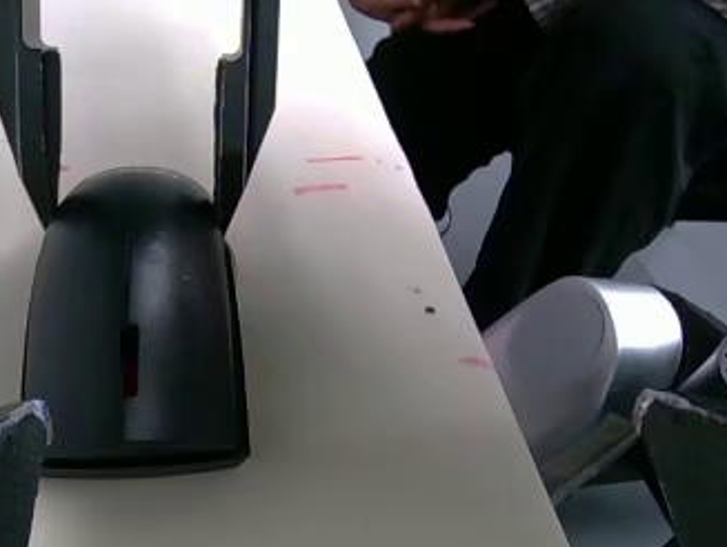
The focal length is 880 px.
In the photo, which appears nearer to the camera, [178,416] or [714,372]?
[178,416]

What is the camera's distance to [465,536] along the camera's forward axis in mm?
214

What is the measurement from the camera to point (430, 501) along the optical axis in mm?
221

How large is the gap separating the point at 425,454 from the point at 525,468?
0.026 metres

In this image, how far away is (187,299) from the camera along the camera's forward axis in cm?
23.3

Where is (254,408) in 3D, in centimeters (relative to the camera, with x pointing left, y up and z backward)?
(3.0, -3.7, -24.0)

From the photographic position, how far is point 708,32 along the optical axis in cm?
91.9

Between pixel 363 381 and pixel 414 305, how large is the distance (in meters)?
0.039

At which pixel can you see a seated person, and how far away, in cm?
(550,5), 95.8 cm

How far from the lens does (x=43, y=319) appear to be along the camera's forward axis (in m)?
0.224

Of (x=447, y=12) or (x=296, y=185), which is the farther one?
(x=447, y=12)

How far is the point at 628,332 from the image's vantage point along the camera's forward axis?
44.0cm

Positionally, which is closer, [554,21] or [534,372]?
[534,372]

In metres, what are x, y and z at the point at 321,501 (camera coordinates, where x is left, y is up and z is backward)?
(0.011, -0.057, -0.217)

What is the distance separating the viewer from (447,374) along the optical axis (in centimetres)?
25.8

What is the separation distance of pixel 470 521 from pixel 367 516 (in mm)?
25

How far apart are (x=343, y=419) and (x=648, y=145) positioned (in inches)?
30.54

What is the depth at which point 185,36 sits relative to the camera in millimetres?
415
